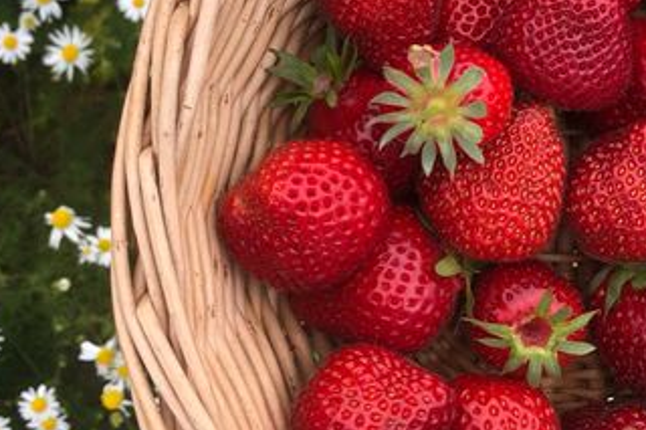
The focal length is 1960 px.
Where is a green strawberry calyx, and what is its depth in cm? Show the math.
Pixel: (433, 108)
Edge pixels: (410, 49), (455, 168)
Span in the image = √((455 − 410)² + (168 − 49)²) = 127 px
Real span ≈ 2.9 cm
Distance = focal length × real span ÷ span in the image = 1960 × 2.9 ÷ 127 = 44.8 cm
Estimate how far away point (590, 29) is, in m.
0.459
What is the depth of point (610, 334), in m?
0.472
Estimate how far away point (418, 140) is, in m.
0.448
